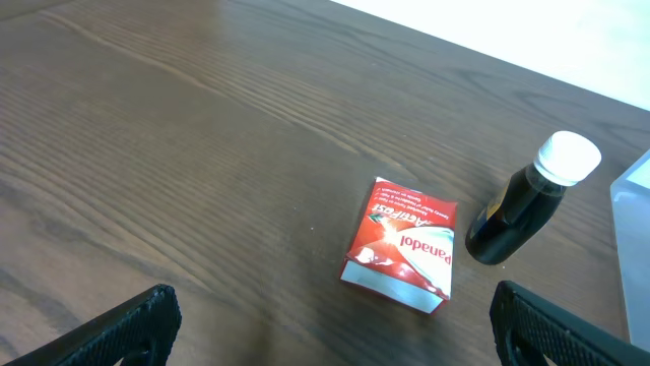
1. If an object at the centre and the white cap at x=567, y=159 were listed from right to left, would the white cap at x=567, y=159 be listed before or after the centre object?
before
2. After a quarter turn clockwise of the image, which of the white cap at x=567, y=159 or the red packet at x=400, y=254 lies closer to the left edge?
the red packet
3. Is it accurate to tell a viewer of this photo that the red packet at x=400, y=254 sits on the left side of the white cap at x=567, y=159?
yes
